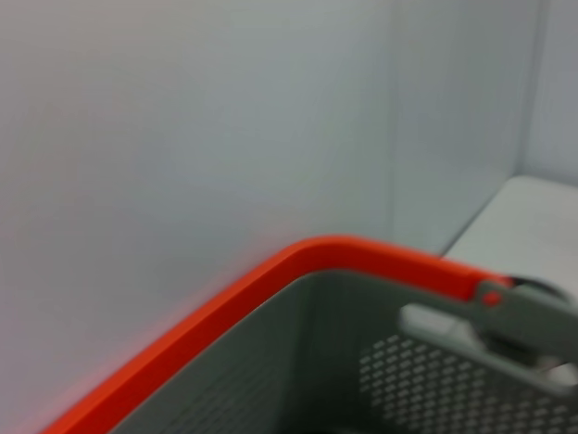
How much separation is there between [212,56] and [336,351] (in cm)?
23.8

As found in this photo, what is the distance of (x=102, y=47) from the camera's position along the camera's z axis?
244 mm

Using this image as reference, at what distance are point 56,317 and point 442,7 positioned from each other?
402 mm

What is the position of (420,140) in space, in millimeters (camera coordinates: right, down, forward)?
(124, -72, 532)

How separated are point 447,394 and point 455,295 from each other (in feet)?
0.280

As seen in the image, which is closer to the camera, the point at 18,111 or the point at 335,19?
the point at 18,111

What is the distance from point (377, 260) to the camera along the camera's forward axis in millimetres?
376

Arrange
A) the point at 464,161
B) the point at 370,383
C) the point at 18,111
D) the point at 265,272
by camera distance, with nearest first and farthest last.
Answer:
the point at 18,111 < the point at 265,272 < the point at 370,383 < the point at 464,161

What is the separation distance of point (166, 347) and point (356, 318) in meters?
0.150

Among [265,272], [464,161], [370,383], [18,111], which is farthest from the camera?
[464,161]

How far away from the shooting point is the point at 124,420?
295 mm

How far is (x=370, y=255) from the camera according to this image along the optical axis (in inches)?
14.86

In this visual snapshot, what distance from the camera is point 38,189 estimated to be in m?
0.237

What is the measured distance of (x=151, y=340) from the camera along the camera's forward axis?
1.023 feet

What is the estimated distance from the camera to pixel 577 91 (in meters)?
0.743

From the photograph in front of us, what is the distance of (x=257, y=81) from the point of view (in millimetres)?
327

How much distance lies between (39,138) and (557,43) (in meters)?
0.691

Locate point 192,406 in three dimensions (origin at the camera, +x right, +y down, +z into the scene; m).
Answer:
(-0.057, 0.112, 0.335)

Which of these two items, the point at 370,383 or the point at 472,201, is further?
the point at 472,201

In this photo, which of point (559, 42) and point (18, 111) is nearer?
point (18, 111)

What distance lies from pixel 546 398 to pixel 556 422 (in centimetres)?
1.8

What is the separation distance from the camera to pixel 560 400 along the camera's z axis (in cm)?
34.5

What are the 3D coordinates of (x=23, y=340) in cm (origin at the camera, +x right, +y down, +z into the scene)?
(-11.7, 5.5, 25.1)
